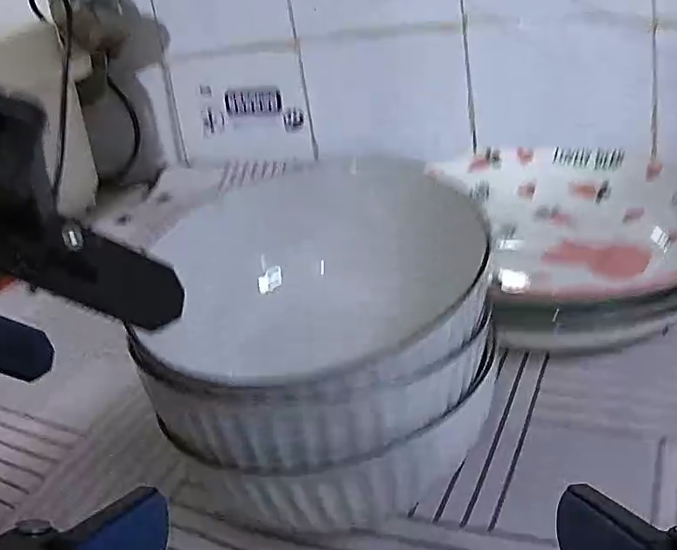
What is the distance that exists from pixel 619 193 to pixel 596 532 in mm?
315

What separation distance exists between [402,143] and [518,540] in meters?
0.412

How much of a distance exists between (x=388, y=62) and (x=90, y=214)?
315 millimetres

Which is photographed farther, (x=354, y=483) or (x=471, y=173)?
(x=471, y=173)

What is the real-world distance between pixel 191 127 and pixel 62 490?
17.79 inches

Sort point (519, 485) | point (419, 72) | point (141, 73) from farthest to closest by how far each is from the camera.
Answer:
point (141, 73) → point (419, 72) → point (519, 485)

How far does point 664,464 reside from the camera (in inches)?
8.81

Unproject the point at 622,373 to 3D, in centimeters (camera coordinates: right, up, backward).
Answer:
(12.9, -4.3, -27.6)

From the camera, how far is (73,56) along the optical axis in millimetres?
561

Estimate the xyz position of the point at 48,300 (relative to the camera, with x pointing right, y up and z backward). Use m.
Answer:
(-0.214, -0.015, -0.451)

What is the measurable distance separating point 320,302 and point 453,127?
34.2cm

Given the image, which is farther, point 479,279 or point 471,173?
point 471,173

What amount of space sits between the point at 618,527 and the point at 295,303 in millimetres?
160

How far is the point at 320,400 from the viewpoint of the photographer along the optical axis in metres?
0.162

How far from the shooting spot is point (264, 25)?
1.839ft

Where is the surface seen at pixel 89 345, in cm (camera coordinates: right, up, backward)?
(-15.3, -4.1, -38.0)

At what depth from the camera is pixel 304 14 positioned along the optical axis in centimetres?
54.0

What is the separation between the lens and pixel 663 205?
34.9 centimetres

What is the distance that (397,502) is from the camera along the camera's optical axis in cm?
19.4

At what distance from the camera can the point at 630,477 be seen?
8.73 inches

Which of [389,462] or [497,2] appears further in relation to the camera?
[497,2]

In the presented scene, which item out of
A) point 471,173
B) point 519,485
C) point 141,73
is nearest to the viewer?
point 519,485

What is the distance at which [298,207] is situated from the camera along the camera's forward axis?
0.248m
